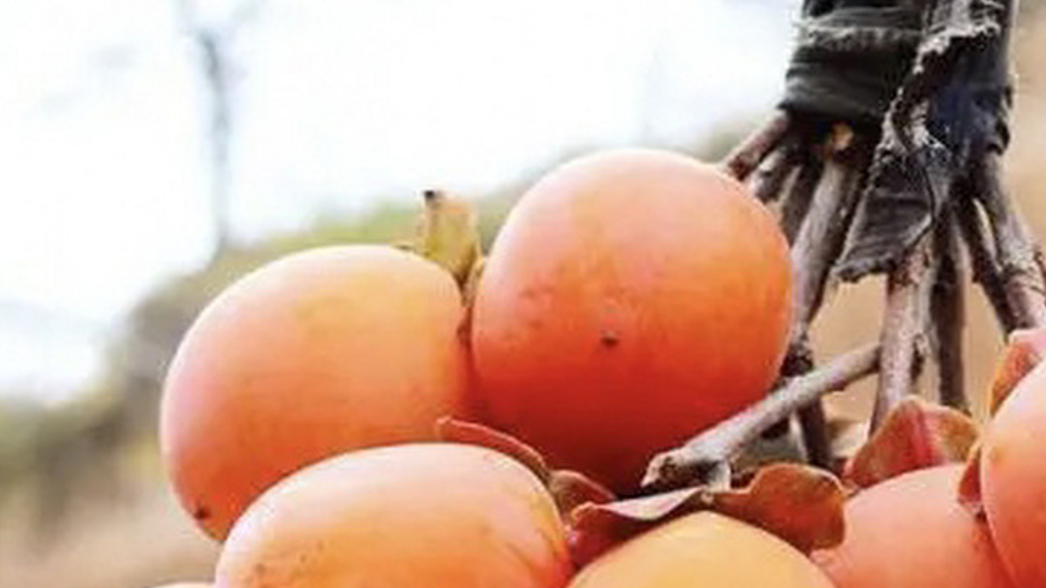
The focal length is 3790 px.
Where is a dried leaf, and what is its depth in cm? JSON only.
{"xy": [748, 502], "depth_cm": 60.1}
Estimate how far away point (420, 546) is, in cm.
59.3
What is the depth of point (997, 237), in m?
0.676
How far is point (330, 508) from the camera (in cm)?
60.2
